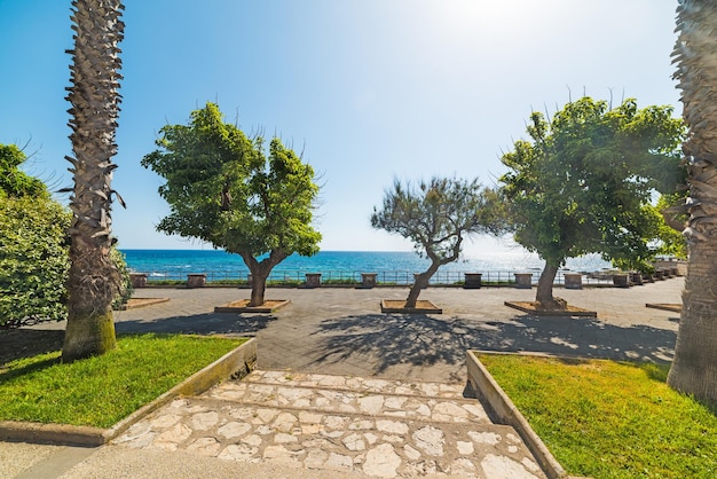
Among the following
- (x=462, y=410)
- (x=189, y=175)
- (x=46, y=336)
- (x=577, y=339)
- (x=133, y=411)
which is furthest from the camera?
(x=189, y=175)

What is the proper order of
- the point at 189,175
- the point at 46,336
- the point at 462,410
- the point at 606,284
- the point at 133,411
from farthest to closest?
the point at 606,284, the point at 189,175, the point at 46,336, the point at 462,410, the point at 133,411

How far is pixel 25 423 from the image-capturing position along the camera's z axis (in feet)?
9.78

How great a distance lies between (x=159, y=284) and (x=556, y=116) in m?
23.3

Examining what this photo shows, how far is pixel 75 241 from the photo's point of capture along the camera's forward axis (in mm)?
4852

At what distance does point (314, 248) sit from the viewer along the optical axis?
449 inches

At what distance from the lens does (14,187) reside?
21.4 ft

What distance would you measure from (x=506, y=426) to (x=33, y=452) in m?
4.75

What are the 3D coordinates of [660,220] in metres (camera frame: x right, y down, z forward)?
(10.33, -0.65, 10.00)

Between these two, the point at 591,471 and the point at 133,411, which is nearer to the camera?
the point at 591,471

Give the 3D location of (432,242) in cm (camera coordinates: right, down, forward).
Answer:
(305, 12, 1208)

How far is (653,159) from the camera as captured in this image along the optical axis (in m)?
8.41

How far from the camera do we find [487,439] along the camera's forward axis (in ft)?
9.87

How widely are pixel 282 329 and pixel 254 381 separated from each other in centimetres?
342

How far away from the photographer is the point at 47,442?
2.90 m

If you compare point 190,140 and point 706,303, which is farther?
point 190,140

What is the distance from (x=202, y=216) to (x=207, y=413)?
27.7 ft

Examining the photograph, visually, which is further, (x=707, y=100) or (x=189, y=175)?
(x=189, y=175)

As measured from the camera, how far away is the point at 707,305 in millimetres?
3744

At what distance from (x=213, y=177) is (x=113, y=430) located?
8.10 m

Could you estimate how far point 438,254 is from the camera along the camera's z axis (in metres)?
12.1

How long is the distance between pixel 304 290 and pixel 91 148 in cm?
1335

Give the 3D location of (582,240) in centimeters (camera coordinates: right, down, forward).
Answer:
(783, 2, 1021)
